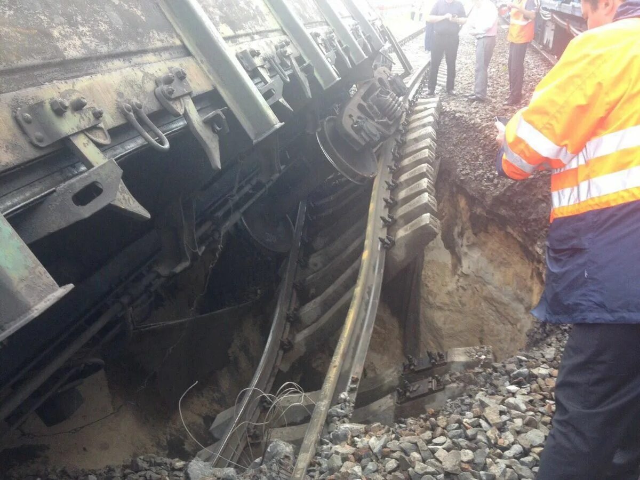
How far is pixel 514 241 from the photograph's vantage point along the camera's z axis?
4770mm

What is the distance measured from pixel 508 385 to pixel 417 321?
278cm

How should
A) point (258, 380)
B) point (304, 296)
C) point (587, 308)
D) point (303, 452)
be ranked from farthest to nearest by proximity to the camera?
point (304, 296), point (258, 380), point (303, 452), point (587, 308)

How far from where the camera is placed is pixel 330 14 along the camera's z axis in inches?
175

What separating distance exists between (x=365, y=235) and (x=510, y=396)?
7.06 feet

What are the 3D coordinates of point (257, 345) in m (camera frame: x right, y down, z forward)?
(-0.57, 0.96, 4.53)

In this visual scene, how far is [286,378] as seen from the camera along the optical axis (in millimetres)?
3840

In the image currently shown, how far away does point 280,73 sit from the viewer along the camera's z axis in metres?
2.92

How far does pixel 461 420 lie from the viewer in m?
2.42

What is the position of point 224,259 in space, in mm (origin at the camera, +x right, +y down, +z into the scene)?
(-873, 178, 4578)

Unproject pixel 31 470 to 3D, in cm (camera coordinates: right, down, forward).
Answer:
(-156, 125, 270)

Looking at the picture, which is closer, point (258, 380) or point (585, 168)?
point (585, 168)

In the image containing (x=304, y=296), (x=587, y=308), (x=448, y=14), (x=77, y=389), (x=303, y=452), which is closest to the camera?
(x=587, y=308)

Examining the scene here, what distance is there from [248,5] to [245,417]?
2.69 meters

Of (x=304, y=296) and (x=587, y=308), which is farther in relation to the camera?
(x=304, y=296)

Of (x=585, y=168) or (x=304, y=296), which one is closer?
(x=585, y=168)

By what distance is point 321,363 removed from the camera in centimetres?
423

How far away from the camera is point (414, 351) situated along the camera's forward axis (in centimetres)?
537

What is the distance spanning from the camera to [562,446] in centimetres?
190

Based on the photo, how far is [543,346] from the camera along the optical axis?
9.98 feet

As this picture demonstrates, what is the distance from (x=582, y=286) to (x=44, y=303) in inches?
69.8

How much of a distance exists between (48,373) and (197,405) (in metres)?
1.66

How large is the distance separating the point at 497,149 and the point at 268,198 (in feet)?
7.75
